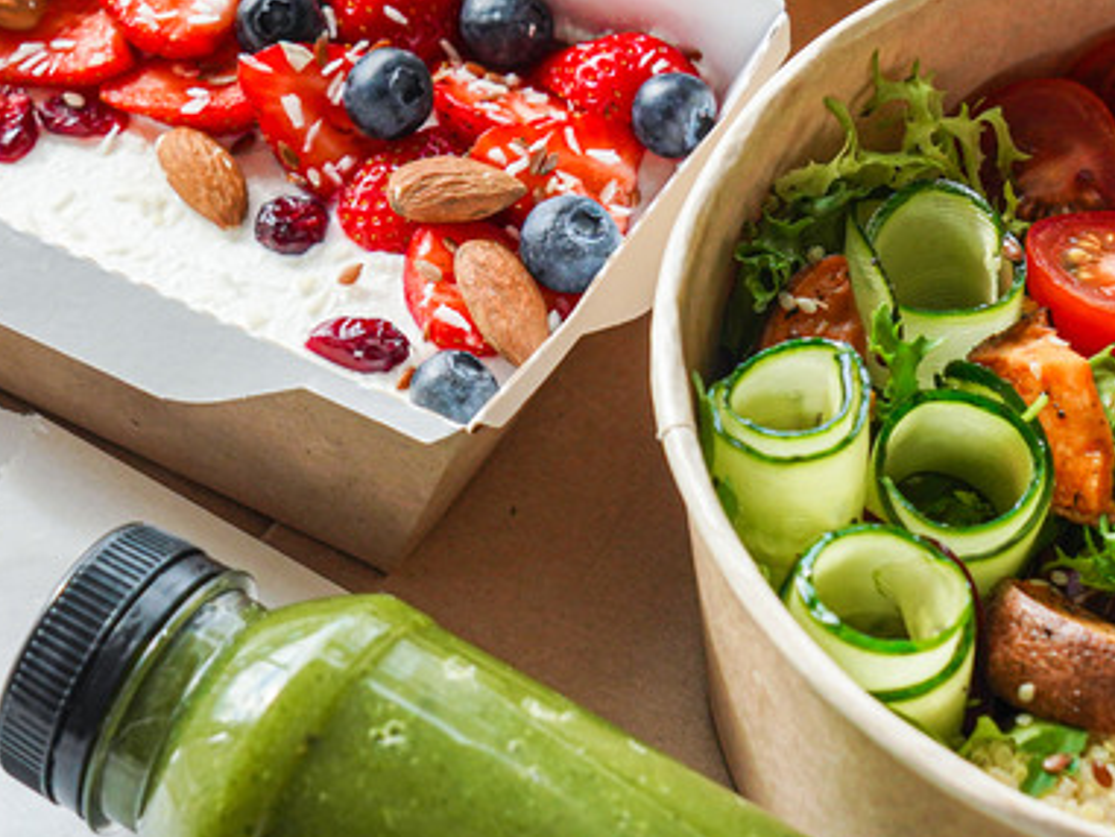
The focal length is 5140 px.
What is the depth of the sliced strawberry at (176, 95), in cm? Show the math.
Edges: (99, 98), (249, 102)
Physical size ≈ 2.6 cm
Apparent size = sqrt((249 - 99)^2 + (102 - 98)^2) = 150 px
Distance from the camera = focal length * physical size / apparent size = 5140 * 2.6 / 150 = 89.1 cm
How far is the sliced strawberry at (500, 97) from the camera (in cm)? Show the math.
Edges: (432, 74), (567, 112)
Physical size ≈ 2.4 cm
Apparent size = sqrt((567 - 432)^2 + (112 - 74)^2) = 140 px
Distance from the camera = focal length * physical size / apparent size = 5140 * 2.4 / 140 = 88.1 cm
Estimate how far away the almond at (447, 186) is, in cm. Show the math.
Edges: (385, 189), (526, 189)
Physical size ≈ 2.3 cm
Apparent size = 526 - 385 = 141 px
Distance from the camera = focal length * physical size / apparent size = 5140 * 2.3 / 141 = 83.8 cm
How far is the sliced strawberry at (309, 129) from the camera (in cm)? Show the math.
Edges: (325, 42), (325, 197)
Physical size ≈ 2.6 cm
Apparent size = 197 - 42 = 155 px
Distance from the camera = focal length * physical size / apparent size = 5140 * 2.6 / 155 = 86.2 cm
